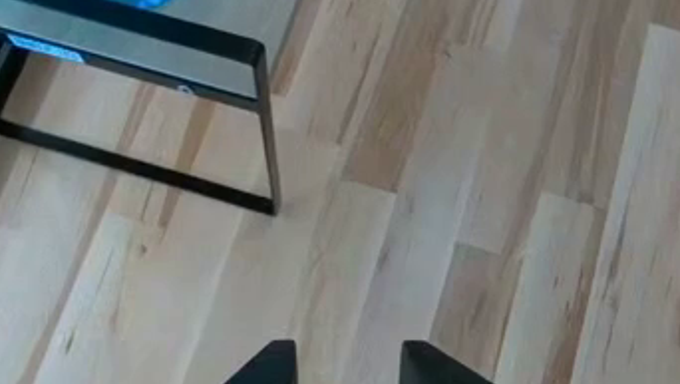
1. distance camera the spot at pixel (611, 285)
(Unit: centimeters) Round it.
41
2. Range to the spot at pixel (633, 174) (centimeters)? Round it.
43
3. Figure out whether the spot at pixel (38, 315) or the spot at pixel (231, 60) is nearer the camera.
spot at pixel (231, 60)
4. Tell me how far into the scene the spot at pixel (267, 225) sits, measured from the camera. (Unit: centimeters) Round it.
41
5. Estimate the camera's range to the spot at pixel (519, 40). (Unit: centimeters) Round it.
47
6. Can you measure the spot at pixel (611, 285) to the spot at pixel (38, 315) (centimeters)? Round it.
36
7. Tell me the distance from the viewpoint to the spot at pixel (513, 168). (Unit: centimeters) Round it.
43
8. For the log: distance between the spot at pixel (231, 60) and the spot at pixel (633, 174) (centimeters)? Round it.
30
